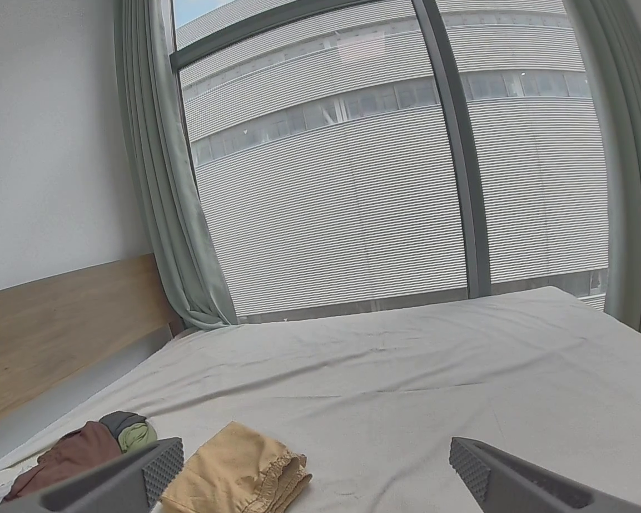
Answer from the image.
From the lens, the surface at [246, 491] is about 0.37 m away.
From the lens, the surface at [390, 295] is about 1.42 m away.
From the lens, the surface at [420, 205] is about 1.36 m away.
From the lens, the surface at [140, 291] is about 1.32 m away.
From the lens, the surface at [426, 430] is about 0.49 m away.
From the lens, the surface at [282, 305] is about 1.53 m away.
